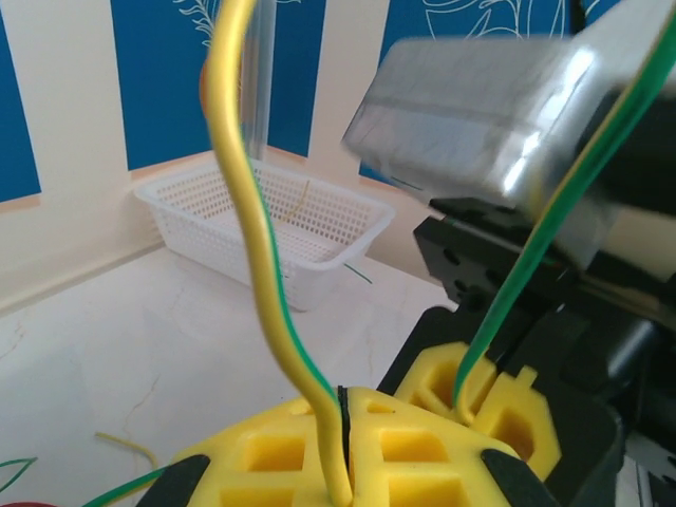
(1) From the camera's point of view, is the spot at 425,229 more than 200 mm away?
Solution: No
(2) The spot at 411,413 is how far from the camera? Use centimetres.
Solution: ~7.7 cm
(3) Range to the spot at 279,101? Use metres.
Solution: ~0.780 m
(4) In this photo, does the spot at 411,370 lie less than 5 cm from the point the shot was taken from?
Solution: No
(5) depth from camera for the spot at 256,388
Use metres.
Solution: ~0.462 m
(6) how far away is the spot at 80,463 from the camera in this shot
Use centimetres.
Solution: ~36.2 cm
